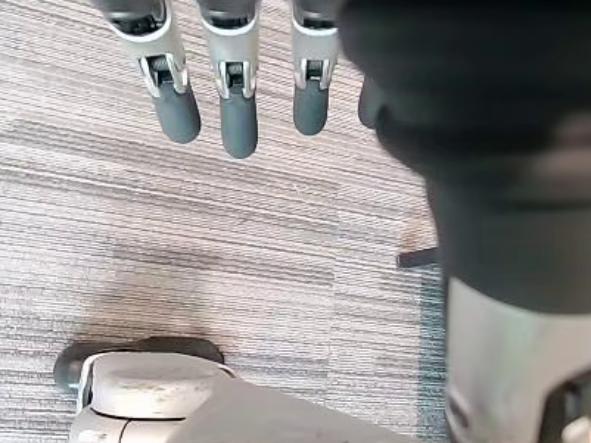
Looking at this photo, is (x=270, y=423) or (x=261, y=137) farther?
(x=261, y=137)

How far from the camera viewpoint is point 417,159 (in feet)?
0.201

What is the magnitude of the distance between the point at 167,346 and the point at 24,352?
0.157 meters

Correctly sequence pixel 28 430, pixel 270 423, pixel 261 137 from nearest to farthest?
pixel 270 423 < pixel 28 430 < pixel 261 137

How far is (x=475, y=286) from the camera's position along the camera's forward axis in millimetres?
66

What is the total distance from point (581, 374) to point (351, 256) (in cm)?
58.7

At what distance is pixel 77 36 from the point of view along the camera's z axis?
0.547 m

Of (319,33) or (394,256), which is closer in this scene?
(319,33)

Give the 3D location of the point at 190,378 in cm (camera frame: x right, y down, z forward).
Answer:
(-6.6, 9.8, 27.6)

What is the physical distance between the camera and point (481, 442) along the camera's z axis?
7.8 cm

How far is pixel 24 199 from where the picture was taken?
1.653 feet

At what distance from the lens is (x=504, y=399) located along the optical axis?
0.231 feet

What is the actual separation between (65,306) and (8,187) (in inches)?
6.11

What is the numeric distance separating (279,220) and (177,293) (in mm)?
169

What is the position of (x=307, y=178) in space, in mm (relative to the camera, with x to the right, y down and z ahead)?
(16, -63, 642)

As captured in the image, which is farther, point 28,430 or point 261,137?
point 261,137

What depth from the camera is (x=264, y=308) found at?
23.30 inches

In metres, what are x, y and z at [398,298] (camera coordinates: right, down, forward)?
(0.150, 0.112, 0.668)

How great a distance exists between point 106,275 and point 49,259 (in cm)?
6.7

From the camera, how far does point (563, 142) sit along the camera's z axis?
51 millimetres

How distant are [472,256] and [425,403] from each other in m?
0.665

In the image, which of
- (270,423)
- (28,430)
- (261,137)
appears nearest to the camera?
(270,423)

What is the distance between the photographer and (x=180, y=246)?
0.562 m
